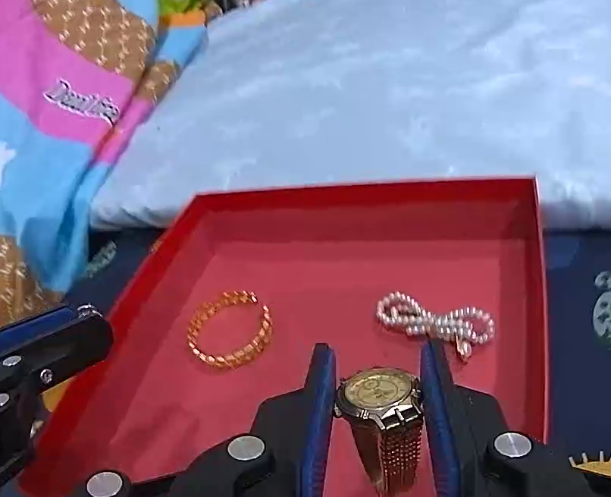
Input: Estimate the distance from the camera to the point at <160, 431>.
Output: 25.5 centimetres
Input: depth from camera for the point at <371, 320>
Output: 27.0 centimetres
Input: Could you check if the point at <352, 336> is closer to the camera than 17 centimetres? True or false?
Output: false
Input: For this image, determine the depth of the point at <334, 261>.
Output: 31.6 centimetres
